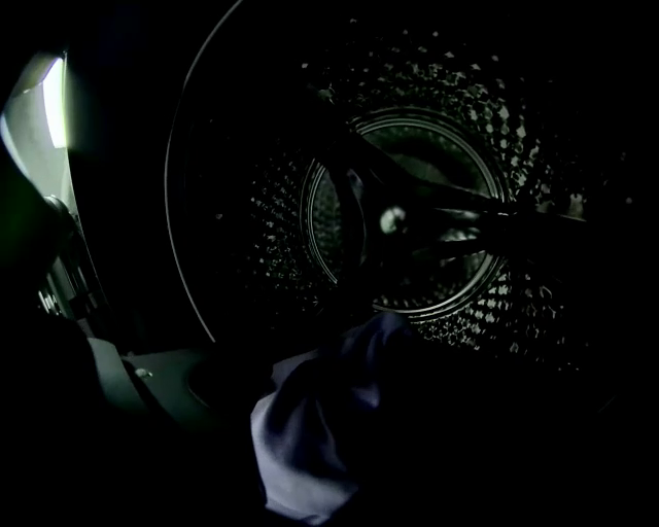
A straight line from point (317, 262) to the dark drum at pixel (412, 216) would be 0.299 metres long.
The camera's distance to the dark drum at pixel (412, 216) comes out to 0.331 metres.
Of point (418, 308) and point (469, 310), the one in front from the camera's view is point (469, 310).
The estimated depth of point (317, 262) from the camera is 0.487 metres.
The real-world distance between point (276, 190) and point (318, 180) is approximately 0.128 metres.
